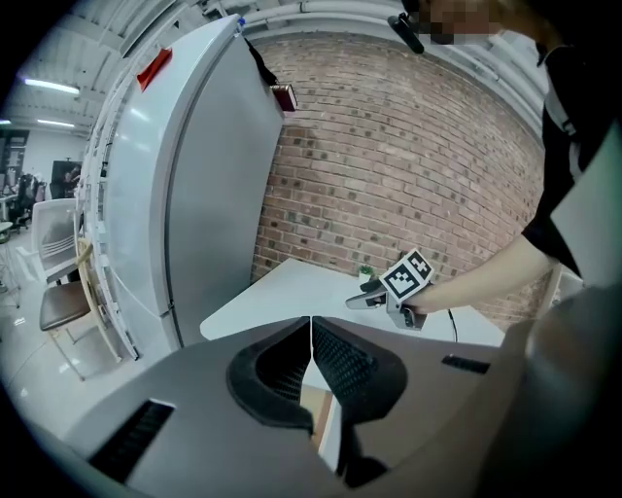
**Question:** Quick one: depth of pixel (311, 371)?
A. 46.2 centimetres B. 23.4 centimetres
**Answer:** B.

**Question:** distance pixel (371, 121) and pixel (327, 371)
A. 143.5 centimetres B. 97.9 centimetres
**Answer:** B.

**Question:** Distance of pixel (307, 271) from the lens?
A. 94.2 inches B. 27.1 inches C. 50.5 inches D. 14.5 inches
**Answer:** B.

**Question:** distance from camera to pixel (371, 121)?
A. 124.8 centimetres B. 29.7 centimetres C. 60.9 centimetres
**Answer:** C.

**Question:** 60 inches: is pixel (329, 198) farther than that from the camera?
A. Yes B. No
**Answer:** B.

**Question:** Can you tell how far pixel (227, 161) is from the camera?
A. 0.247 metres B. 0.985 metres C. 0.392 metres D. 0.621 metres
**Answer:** C.

